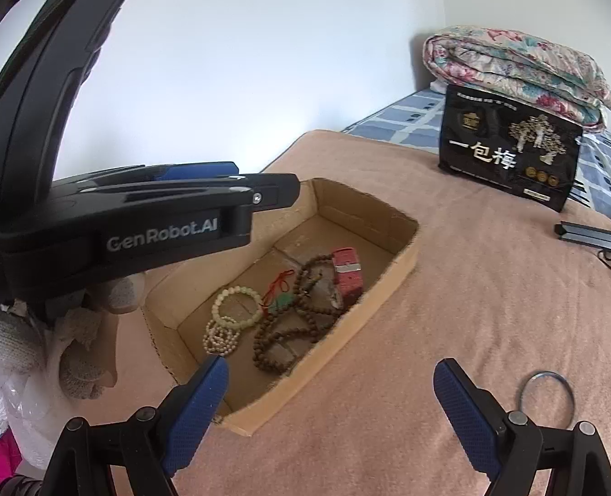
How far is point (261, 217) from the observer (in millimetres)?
339

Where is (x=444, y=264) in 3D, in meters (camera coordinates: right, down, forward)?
(0.158, 0.017, 0.292)

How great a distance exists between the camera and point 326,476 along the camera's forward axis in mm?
166

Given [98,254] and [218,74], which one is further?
[218,74]

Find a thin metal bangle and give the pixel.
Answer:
[547, 400]

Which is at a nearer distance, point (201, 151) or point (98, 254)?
point (98, 254)

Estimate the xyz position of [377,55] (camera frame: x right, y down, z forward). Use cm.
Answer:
(19.7, -58.7, 67.6)

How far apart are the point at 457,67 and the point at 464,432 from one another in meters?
1.097

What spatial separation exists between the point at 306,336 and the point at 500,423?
0.702 ft

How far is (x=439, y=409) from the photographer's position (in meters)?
0.184

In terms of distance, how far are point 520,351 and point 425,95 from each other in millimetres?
980

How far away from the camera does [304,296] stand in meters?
0.289

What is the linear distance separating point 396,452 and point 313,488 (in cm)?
7.3

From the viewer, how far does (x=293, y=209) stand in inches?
14.28

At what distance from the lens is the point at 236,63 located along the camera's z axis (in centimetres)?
40.5

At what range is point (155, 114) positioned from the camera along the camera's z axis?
0.344m

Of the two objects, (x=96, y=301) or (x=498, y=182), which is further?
(x=498, y=182)

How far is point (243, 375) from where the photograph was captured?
241 millimetres
